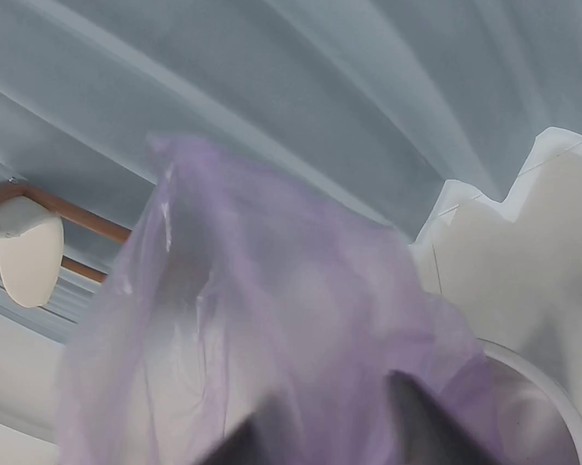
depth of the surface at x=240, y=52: 29.9 cm
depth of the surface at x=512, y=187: 39.2 cm
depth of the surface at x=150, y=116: 39.8 cm
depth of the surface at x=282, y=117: 34.5 cm
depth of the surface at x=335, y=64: 33.7 cm
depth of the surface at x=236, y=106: 31.9 cm
